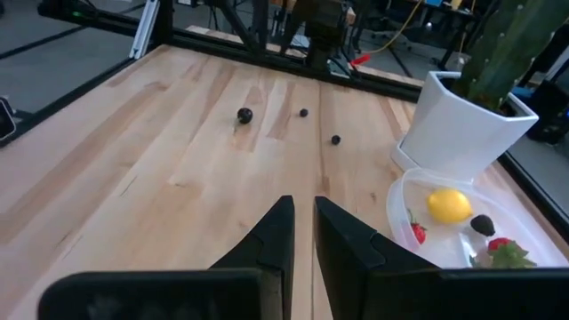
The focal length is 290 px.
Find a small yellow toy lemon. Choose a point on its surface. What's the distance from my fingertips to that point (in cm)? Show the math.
Where the fingertips would meet: at (310, 209), depth ≈ 10.9 cm
Small yellow toy lemon: at (447, 201), depth ≈ 35.8 cm
Ahead = object depth − fingertip depth = 35.8 − 10.9 = 24.9 cm
Right of the fingertips ≈ 19.4 cm
Down from the fingertips ≈ 3.3 cm
Total distance = √(ahead² + right² + down²) = √(24.9² + 19.4² + 3.3²) = 31.7 cm
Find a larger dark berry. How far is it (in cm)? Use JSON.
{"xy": [481, 223], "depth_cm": 36.3}
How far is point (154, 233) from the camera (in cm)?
28.2
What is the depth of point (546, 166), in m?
2.523
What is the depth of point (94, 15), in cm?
66.7
